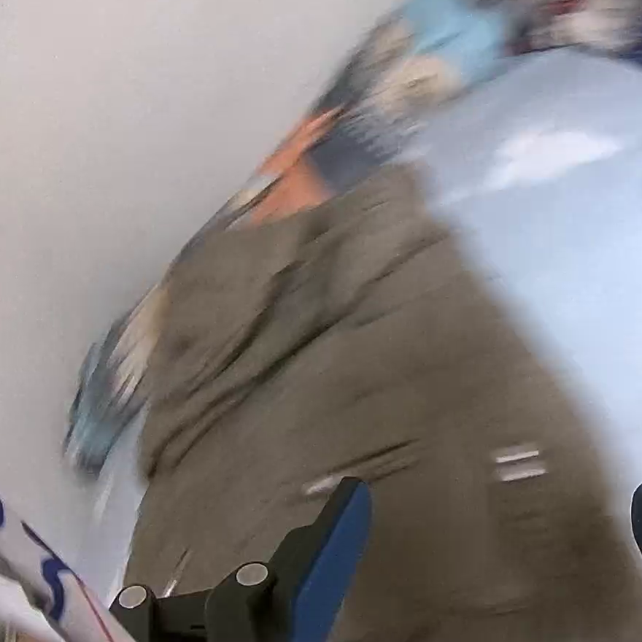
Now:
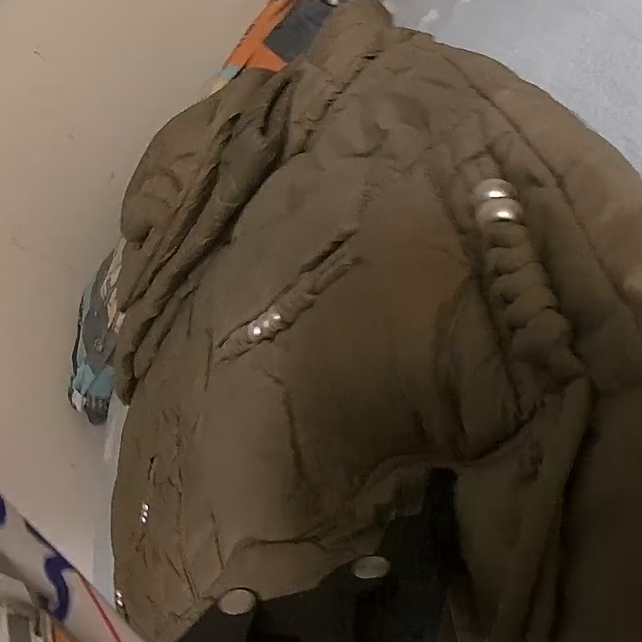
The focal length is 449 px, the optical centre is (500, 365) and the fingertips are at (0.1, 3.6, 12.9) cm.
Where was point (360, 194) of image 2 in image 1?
[407, 412]
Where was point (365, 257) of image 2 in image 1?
[414, 466]
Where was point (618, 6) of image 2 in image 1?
[615, 248]
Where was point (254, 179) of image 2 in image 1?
[299, 338]
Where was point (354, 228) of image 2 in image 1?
[406, 441]
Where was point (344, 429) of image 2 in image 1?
[397, 591]
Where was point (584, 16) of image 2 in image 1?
[588, 255]
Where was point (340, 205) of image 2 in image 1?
[391, 414]
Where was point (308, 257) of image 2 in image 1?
[364, 447]
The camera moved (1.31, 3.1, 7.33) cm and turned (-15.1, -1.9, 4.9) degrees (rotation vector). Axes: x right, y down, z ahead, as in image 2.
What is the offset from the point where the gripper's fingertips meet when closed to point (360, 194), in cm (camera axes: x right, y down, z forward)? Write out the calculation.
Same point in image 1: (407, 412)
Lens distortion: too large to triangulate
Depth by eye ≈ 14.9 cm
Right of the camera ≈ -5.1 cm
Down from the camera ≈ -6.2 cm
Offset = (right, down, depth) − fingertips = (-5.1, -6.2, 14.9) − (0.1, 3.6, 12.9) = (-5.2, -9.8, 2.0) cm
Would the fingertips close on that exact spot? no
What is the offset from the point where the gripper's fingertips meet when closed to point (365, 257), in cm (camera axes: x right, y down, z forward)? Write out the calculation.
Same point in image 1: (414, 466)
Lens distortion: too large to triangulate
Depth by eye ≈ 13.8 cm
Right of the camera ≈ -4.3 cm
Down from the camera ≈ -3.5 cm
Offset = (right, down, depth) − fingertips = (-4.3, -3.5, 13.8) − (0.1, 3.6, 12.9) = (-4.4, -7.1, 0.9) cm
Would the fingertips close on that exact spot? no
